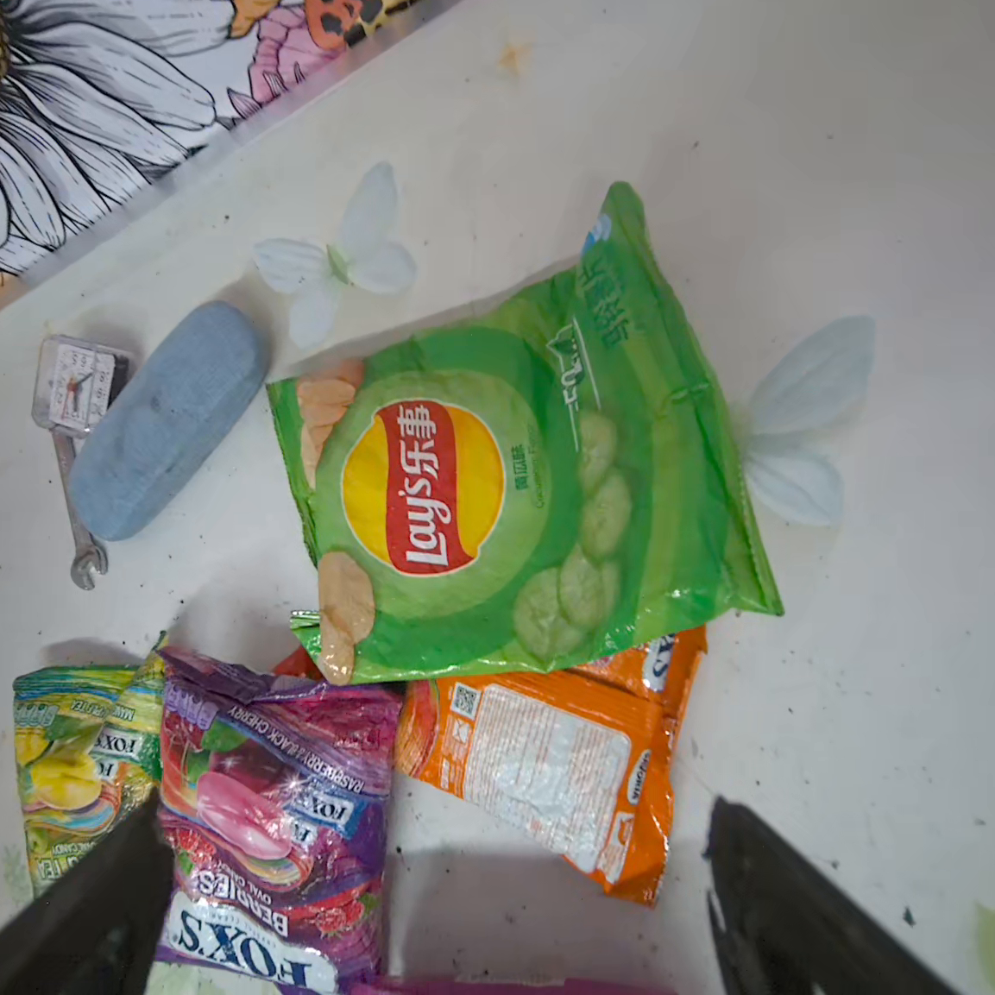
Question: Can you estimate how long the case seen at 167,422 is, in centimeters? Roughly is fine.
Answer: About 16 cm.

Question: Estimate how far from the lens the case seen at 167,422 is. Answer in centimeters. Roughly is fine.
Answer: About 34 cm.

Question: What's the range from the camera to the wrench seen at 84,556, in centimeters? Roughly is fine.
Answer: About 39 cm.

